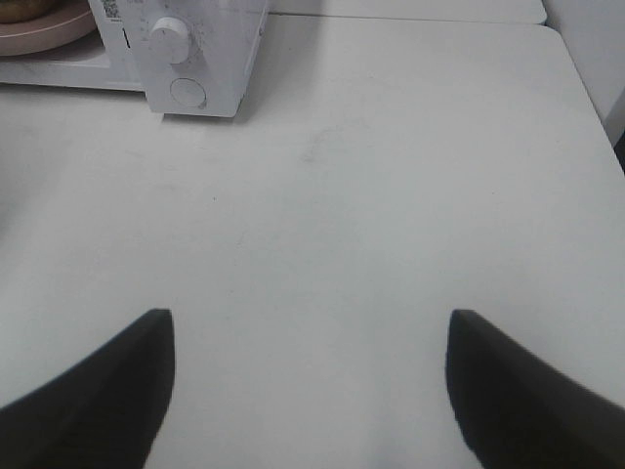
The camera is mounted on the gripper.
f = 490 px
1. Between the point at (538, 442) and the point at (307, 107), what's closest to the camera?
Pretty sure it's the point at (538, 442).
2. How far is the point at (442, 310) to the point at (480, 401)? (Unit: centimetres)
roughly 29.9 centimetres
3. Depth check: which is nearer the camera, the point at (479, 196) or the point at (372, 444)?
Looks like the point at (372, 444).
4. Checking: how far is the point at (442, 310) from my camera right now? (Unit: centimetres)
Close to 39.1 centimetres.
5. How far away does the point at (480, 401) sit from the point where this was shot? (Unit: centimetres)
10.3 centimetres, roughly.
